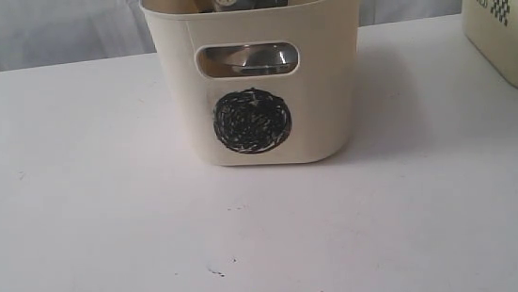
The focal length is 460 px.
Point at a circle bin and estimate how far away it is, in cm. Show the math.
Pixel: (259, 79)
Endpoints: (168, 82), (353, 82)
Apparent span = 353 − 168 = 185 px
True span ≈ 15.4 cm
Distance = focal length × true span ÷ apparent span = 460 × 15.4 ÷ 185 = 38.3 cm
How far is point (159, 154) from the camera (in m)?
0.470
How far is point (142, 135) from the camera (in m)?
0.504
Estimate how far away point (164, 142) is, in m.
0.487
